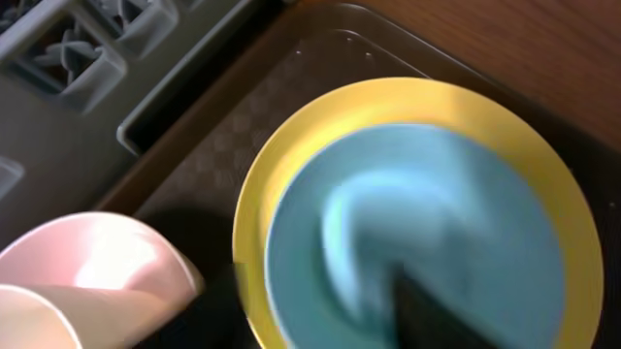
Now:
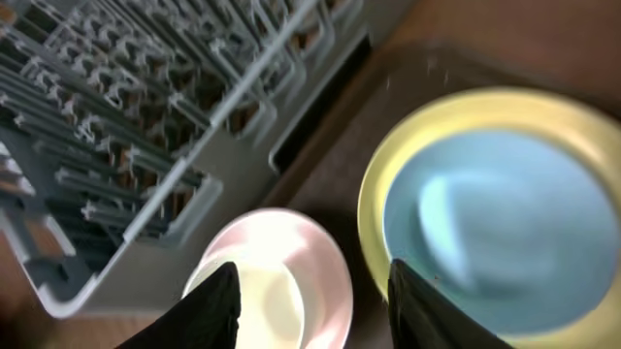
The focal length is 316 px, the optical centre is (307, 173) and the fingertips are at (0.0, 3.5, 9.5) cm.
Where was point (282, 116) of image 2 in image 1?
[140, 72]
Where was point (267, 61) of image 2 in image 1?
out of view
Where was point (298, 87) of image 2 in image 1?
[166, 32]
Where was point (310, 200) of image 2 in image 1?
[179, 196]
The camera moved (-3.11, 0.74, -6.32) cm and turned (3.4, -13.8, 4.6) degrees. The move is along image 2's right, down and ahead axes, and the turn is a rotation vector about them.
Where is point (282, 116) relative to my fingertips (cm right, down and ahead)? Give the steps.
Same point in image 1: (140, 72)
Lens distortion: small
Without the rotation = (140, 72) rotated by (-3.4, 13.8, -4.6) degrees = (224, 110)
Shift in x = 224 - 282 = -58 px
Pixels from centre = 224 - 307 = -83 px
Depth = (focal length * move right - pixels from centre * move ahead) / shift = (316 * (-3.11) - (-83) * (-6.32)) / (-58) = (-982.76 - 524.56) / (-58) = -1507.32 / (-58) = 26.0 cm
Right of the camera = (x - centre x) * depth / focal length = (282 - 307) * 26.0 / 316 = -2.1 cm
Down from the camera = (y - centre y) * depth / focal length = (116 - 173) * 26.0 / 316 = -4.7 cm
From the fingertips = (right, down, depth) - fingertips = (-2.1, -4.7, 26.0) - (0.0, 3.5, 9.5) = (-2.1, -8.2, 16.5) cm
Between the fingers? no
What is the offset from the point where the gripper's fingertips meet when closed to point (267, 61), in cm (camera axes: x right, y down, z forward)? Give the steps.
Same point in image 1: out of view, so can't triangulate
Depth by eye ~ 21.4 cm
Right of the camera = (x - centre x) * depth / focal length = (267 - 307) * 21.4 / 316 = -2.7 cm
Down from the camera = (y - centre y) * depth / focal length = (61 - 173) * 21.4 / 316 = -7.6 cm
From the fingertips = (right, down, depth) - fingertips = (-2.7, -7.6, 21.4) - (0.0, 3.5, 9.5) = (-2.7, -11.1, 11.9) cm
Between the fingers? no
